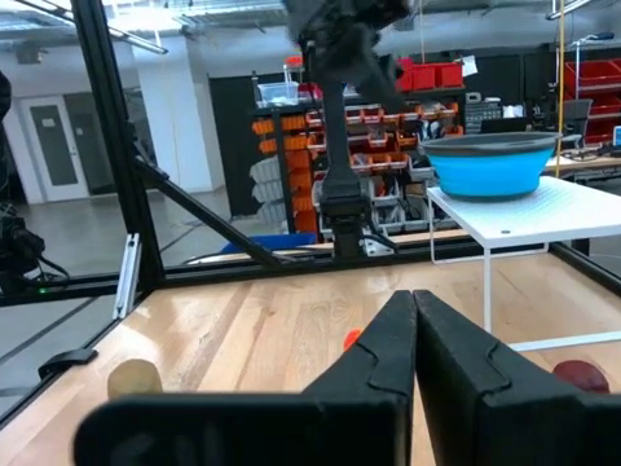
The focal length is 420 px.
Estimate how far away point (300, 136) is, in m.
2.591
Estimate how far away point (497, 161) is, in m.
0.528
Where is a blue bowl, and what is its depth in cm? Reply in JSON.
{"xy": [489, 166], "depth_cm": 53.5}
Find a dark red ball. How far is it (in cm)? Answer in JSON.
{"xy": [578, 373], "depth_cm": 35.4}
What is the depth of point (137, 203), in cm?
70.9
